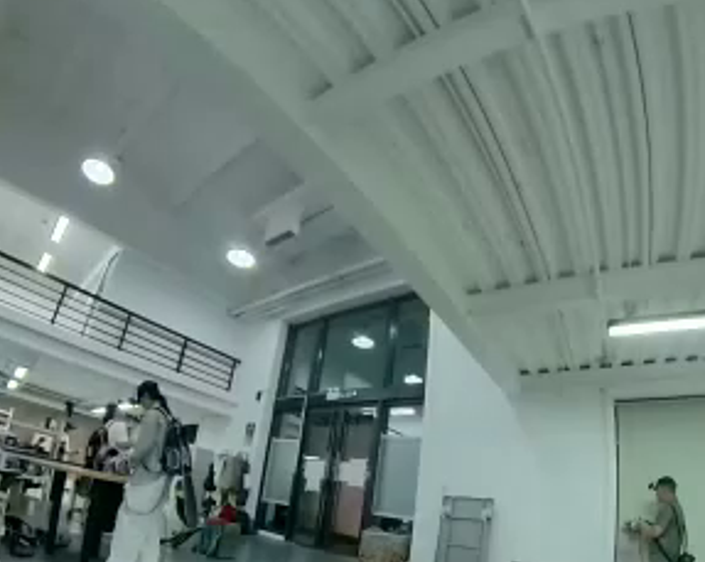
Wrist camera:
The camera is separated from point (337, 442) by 5.53 m.
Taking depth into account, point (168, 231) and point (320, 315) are 3.40 m apart.
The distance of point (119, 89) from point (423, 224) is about 5.14 m.
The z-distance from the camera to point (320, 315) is 7.31 m.
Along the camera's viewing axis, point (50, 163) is 5.51 m out.
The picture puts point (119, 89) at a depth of 4.87 m.
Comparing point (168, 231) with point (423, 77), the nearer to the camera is point (423, 77).
